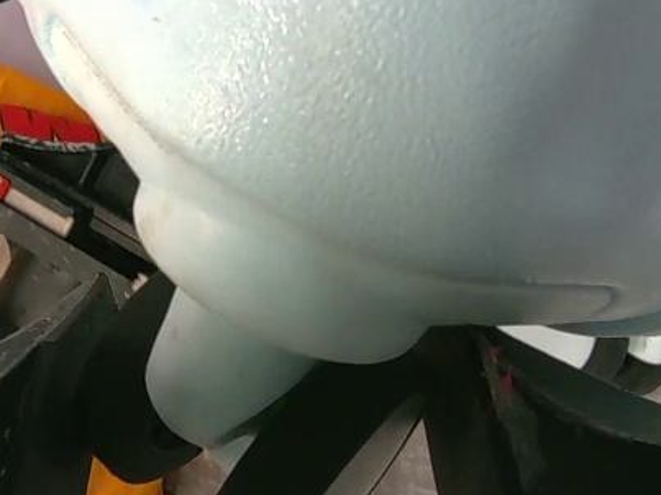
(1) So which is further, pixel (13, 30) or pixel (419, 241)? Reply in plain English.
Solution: Of pixel (13, 30) and pixel (419, 241), the camera is farther from pixel (13, 30).
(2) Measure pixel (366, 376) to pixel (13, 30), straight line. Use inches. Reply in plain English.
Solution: The direct distance between pixel (366, 376) and pixel (13, 30) works out to 22.0 in.
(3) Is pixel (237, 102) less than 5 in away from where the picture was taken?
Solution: Yes
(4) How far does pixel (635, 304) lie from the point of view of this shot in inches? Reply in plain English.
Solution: Pixel (635, 304) appears at a camera distance of 3.7 in.
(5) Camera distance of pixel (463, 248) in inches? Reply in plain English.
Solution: Pixel (463, 248) appears at a camera distance of 2.9 in.
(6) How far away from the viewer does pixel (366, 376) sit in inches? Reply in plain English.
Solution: Seen from the camera, pixel (366, 376) lies at a depth of 4.4 in.
